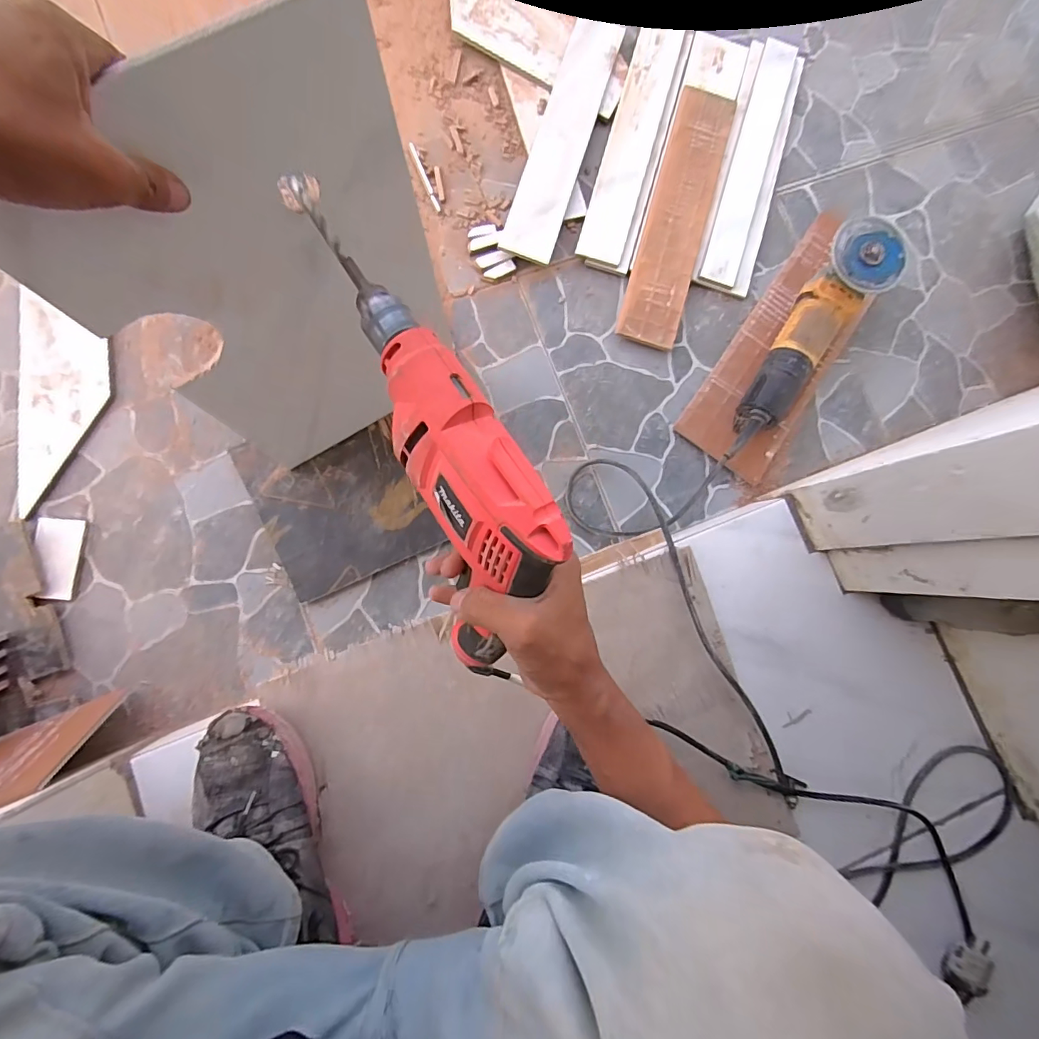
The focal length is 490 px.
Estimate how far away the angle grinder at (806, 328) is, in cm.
63.4
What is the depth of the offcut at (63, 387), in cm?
61.4
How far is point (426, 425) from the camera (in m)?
0.289
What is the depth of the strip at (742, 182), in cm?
71.2
